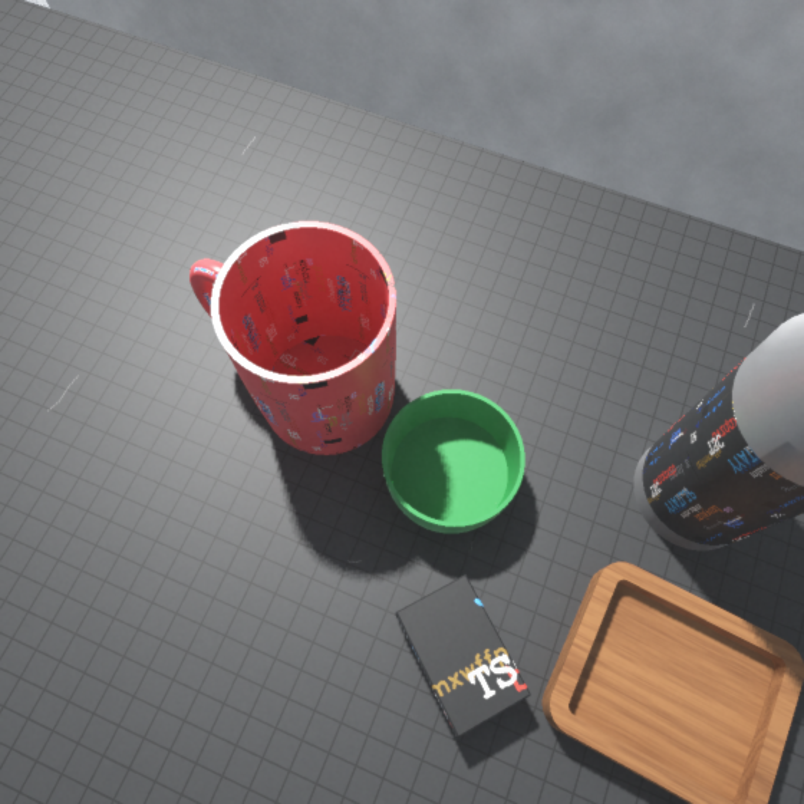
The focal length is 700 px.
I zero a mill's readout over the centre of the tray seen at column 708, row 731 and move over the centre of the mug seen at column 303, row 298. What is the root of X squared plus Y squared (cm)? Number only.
22.2
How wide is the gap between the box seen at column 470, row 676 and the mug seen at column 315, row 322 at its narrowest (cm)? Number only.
8.5
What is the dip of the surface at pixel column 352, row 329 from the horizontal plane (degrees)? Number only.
87
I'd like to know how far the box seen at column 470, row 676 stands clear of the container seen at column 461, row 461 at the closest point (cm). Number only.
2.1
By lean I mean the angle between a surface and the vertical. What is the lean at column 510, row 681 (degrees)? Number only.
90
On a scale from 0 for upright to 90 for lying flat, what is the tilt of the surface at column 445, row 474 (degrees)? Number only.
90
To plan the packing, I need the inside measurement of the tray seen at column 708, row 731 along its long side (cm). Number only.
8.1
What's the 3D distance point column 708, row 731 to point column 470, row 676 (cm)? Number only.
11.1
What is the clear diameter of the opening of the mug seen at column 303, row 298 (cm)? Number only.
7.1
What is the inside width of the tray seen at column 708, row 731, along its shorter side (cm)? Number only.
6.5
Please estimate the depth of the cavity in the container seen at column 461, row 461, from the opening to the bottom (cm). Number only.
2.8
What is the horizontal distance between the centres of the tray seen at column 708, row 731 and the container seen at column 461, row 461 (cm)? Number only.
14.3
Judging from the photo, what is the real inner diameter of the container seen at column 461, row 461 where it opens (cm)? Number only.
6.5
